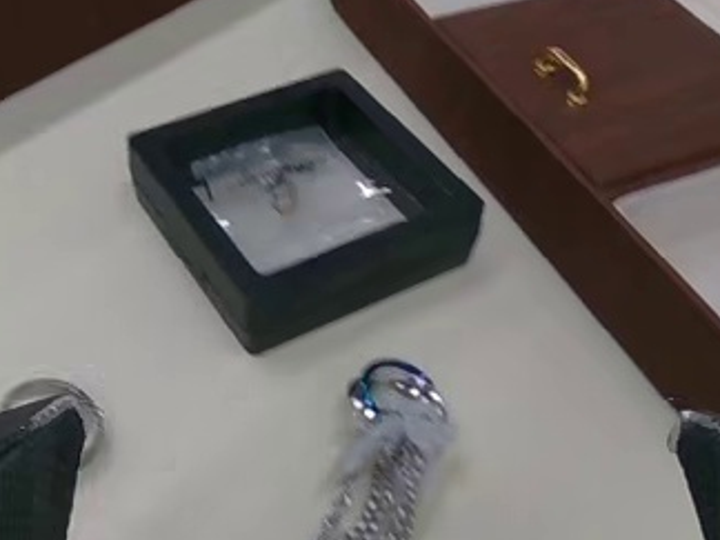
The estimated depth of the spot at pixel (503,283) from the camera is twenty-three centimetres.
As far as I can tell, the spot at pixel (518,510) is eighteen centimetres from the camera.
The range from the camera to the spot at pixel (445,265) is twenty-three centimetres.
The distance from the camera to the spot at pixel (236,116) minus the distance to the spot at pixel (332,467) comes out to six centimetres.
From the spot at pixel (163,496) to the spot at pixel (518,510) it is seven centimetres.
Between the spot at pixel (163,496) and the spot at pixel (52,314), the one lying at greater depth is the spot at pixel (52,314).
